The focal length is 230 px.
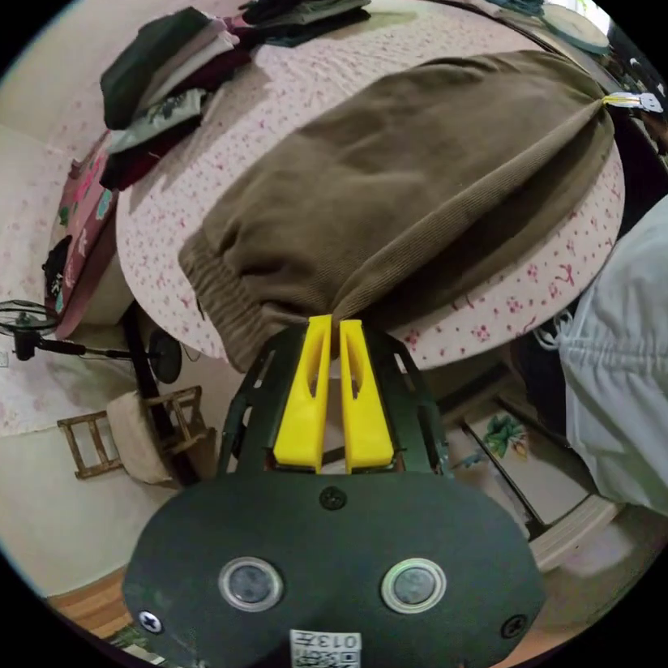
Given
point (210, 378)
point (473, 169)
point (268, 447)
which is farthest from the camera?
point (210, 378)

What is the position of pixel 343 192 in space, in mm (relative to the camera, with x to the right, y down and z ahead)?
(9, -142, 203)

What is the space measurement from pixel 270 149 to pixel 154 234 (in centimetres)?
26.7

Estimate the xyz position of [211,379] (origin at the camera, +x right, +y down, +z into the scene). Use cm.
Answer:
(-68.9, 26.4, 117.1)

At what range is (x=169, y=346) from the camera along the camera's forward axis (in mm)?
1231

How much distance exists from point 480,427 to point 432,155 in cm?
59.5

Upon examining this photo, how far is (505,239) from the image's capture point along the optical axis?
18.1 cm

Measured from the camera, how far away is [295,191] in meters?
0.211

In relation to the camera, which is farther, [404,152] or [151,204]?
[151,204]

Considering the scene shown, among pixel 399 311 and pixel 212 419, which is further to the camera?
pixel 212 419

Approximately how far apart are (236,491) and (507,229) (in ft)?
0.925

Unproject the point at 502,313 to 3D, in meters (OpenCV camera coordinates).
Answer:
(0.169, -0.019, 0.191)

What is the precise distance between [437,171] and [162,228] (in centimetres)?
44.1

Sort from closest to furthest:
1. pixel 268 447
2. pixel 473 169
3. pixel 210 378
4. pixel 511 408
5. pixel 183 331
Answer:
pixel 268 447, pixel 473 169, pixel 183 331, pixel 511 408, pixel 210 378

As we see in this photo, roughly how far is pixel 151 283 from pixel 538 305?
56.0 cm

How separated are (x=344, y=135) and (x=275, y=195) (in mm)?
122

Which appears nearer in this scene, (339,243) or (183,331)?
(339,243)

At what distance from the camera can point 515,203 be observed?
0.168 meters

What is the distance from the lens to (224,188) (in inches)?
10.91

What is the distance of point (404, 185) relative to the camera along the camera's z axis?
0.192 meters

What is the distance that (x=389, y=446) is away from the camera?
0.212ft

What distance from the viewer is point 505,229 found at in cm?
17.8

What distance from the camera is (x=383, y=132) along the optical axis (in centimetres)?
20.1
